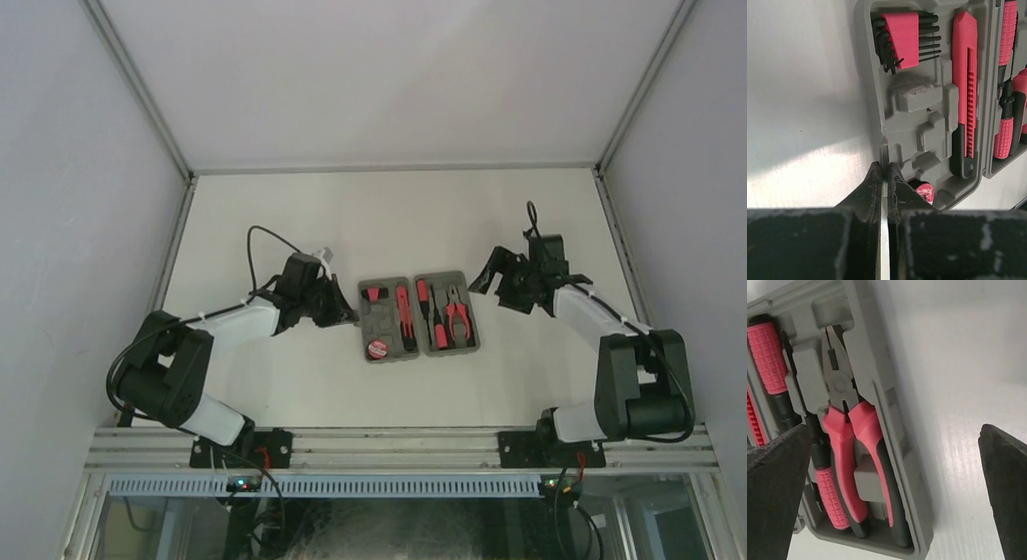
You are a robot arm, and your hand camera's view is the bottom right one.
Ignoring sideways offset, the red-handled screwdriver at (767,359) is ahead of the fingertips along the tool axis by 0.09 meters.
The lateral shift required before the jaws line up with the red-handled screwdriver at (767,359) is 0.09 meters to the left.
